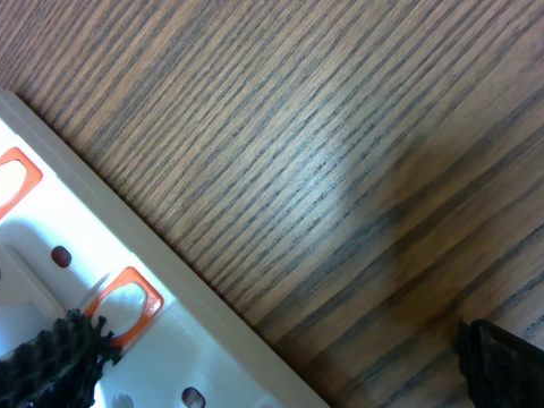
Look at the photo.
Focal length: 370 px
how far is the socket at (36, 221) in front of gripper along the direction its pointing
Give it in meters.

0.024 m

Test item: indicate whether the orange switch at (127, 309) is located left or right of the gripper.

left

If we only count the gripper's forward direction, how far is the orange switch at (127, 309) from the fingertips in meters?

0.009 m

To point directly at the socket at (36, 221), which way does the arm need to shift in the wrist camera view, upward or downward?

up

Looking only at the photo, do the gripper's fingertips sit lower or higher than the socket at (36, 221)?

lower

